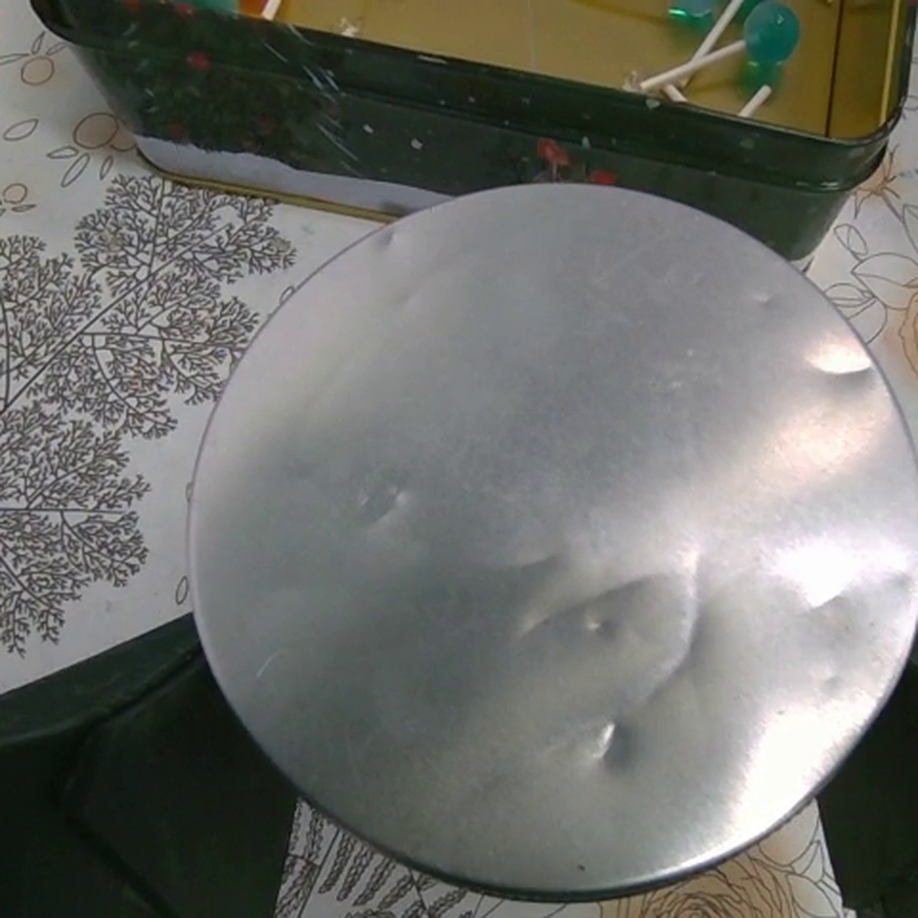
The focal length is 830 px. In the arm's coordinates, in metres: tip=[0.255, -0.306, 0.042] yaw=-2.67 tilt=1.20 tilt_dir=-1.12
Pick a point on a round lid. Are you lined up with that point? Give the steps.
Round lid: at (555, 534)
Spot straight below the gripper: (561, 571)
Error right in the picture ~ -0.003 m
Error up in the picture ~ -0.008 m (measured parallel to the ground, though from here the point appears above the landing spot)
Picture right, in the arm's axes = (cos(yaw), sin(yaw)) = (cos(-2.67), sin(-2.67)) = (-0.891, -0.454)
Picture up, in the arm's axes = (-sin(yaw), cos(yaw)) = (0.454, -0.891)
Move = error right * picture right + error up * picture up = -0.003 * (-0.891, -0.454) + (-0.008) * (0.454, -0.891) = (-0.001, 0.008) m
Target = tip + move = (0.255, -0.306) + (-0.001, 0.008) = (0.254, -0.298) m
Length of the move = sqrt((-0.001)**2 + 0.008**2) = 0.008 m
Lined up (within 0.02 m)? 0.008 < 0.02, so yes
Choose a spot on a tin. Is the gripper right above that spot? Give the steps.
Tin: at (318, 115)
Spot straight below the gripper: (561, 571)
Error right in the picture ~ -0.051 m
Error up in the picture ~ 0.092 m
Picture right, in the arm's axes = (cos(yaw), sin(yaw)) = (cos(-2.67), sin(-2.67)) = (-0.891, -0.454)
Picture up, in the arm's axes = (-sin(yaw), cos(yaw)) = (0.454, -0.891)
Move = error right * picture right + error up * picture up = -0.051 * (-0.891, -0.454) + 0.092 * (0.454, -0.891) = (0.087, -0.059) m
Target = tip + move = (0.255, -0.306) + (0.087, -0.059) = (0.342, -0.365) m
Length of the move = sqrt(0.087**2 + (-0.059)**2) = 0.105 m
Lined up (within 0.02 m)? 0.105 >= 0.02, so no
